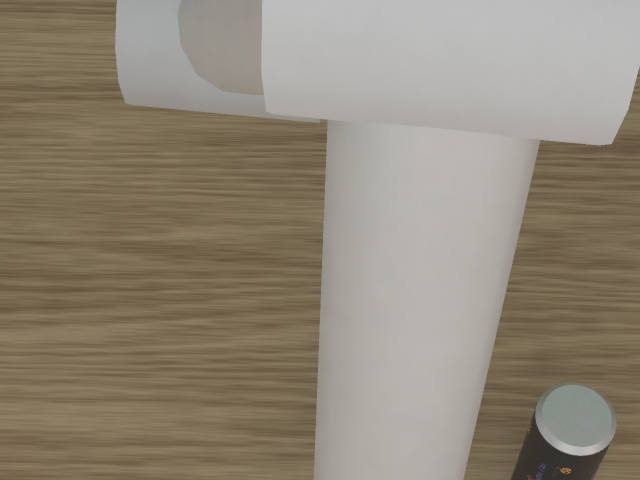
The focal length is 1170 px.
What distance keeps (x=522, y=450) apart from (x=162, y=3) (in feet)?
1.364

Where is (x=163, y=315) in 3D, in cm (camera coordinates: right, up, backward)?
(-12.9, -6.2, -95.9)

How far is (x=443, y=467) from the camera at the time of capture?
19.95 inches

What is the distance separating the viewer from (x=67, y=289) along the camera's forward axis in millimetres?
973

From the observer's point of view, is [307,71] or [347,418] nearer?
[307,71]

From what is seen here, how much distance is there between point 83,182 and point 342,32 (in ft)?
2.482

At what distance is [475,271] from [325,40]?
0.399 ft

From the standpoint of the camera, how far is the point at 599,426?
75.7 cm

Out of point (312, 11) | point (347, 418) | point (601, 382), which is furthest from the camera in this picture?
point (601, 382)

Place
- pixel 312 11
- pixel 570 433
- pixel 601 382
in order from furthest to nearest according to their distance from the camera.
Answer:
pixel 601 382
pixel 570 433
pixel 312 11

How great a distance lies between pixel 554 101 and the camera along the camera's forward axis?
1.054 feet

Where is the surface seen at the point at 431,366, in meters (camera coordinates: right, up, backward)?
(0.042, -0.048, -0.441)

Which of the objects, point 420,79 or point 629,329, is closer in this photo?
point 420,79

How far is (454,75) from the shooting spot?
12.57 inches

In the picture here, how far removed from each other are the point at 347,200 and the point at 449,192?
0.039m

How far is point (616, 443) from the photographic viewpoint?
89.7cm

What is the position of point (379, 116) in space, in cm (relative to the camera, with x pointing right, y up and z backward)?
(1.7, 3.6, -34.1)

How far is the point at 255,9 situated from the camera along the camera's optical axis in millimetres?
434

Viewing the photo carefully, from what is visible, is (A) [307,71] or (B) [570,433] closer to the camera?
(A) [307,71]

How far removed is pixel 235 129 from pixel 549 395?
0.435 metres

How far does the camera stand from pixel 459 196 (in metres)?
0.372

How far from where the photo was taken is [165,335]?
948 mm

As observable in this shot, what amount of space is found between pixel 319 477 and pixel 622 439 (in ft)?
1.392
